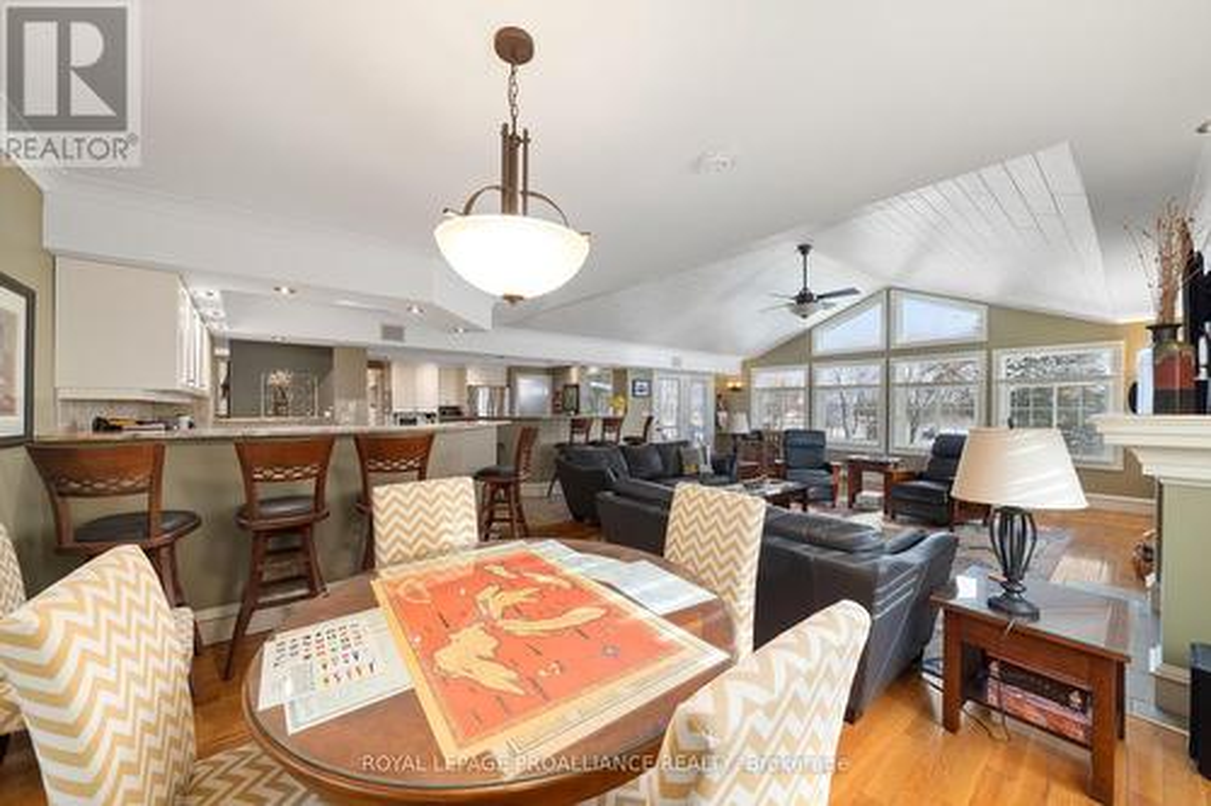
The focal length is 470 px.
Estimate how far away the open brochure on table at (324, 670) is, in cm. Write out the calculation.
Edges: (256, 709), (401, 656)
True span ≈ 32.5 cm
Span in pixels = √((401 − 256)² + (709 − 656)²) = 154 px
Distance = focal length × true span / span in pixels = 470 × 32.5 / 154 = 99.2 cm
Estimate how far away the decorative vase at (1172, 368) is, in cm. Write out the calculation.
Edges: (1171, 322), (1174, 414)
True span ≈ 39.3 cm
Span in pixels = √((1174 − 1171)² + (414 − 322)²) = 92 px
Distance = focal length × true span / span in pixels = 470 × 39.3 / 92 = 200.8 cm
